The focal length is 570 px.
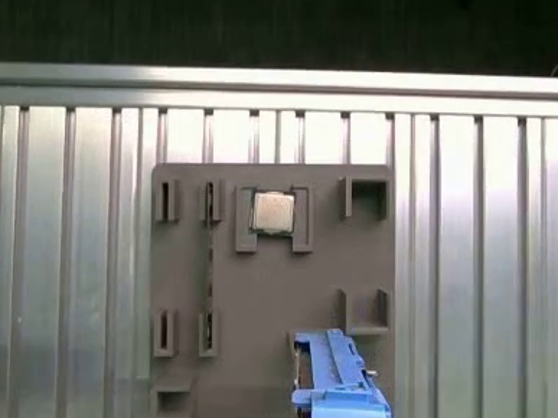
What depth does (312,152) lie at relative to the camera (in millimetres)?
498

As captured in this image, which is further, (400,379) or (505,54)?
(505,54)

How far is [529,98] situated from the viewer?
505 millimetres

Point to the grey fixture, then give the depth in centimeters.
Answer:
[273,288], 48.1 centimeters

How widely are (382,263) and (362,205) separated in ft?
0.172

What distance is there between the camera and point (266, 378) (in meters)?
0.478

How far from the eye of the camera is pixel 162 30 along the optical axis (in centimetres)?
134.7

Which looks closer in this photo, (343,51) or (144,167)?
(144,167)

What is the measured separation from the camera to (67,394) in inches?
19.08

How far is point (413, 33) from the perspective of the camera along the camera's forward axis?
4.422ft

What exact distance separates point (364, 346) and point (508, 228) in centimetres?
16.5

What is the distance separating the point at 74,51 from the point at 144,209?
0.993 meters

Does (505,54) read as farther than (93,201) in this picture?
Yes

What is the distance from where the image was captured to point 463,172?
499mm

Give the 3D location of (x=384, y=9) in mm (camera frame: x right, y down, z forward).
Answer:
(251, -474, 1351)

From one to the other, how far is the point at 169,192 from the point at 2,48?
43.22 inches

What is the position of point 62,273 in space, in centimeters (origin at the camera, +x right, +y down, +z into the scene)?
(-18.3, 5.5, 49.1)

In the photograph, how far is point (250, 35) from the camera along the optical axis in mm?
1346
